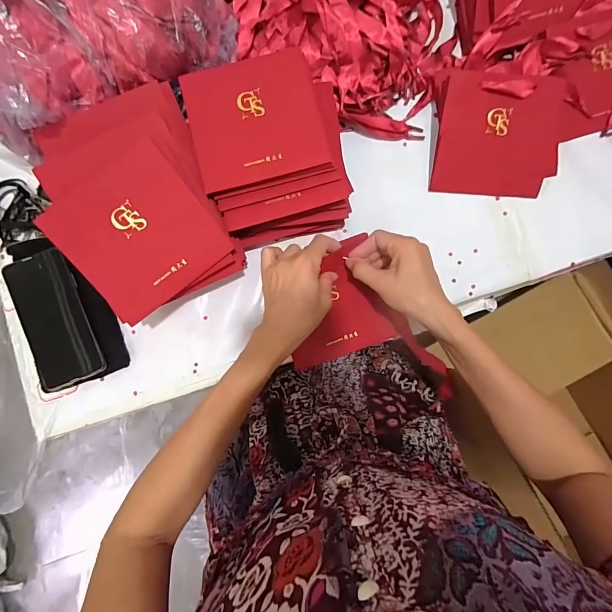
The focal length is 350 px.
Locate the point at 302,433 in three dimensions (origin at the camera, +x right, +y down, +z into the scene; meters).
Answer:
(-0.006, 0.163, 0.467)

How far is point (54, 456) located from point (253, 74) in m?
1.419

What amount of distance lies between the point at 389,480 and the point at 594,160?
1.599 feet

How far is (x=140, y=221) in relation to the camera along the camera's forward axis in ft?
1.168

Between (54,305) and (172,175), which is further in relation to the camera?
(54,305)

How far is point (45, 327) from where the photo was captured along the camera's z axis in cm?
45.5

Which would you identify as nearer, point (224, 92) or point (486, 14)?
point (224, 92)

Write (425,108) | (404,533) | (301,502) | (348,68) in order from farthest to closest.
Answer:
(425,108) → (348,68) → (301,502) → (404,533)

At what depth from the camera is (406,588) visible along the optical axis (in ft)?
0.707

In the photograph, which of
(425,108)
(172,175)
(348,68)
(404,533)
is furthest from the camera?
(425,108)

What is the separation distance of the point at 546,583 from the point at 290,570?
14.3cm

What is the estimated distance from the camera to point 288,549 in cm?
24.9

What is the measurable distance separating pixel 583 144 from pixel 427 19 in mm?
265

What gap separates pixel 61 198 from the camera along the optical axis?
13.18 inches

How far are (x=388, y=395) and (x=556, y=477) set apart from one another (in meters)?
0.206

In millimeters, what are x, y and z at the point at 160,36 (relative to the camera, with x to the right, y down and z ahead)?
(-151, -279, 347)

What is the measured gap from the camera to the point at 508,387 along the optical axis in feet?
1.200

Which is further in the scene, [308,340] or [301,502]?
[308,340]

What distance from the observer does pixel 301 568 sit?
0.229 m

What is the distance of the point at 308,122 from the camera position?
1.243ft

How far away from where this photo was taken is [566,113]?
1.507 feet

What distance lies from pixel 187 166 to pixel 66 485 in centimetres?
137.1

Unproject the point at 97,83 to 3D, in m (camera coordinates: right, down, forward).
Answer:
(-0.217, -0.231, 0.347)
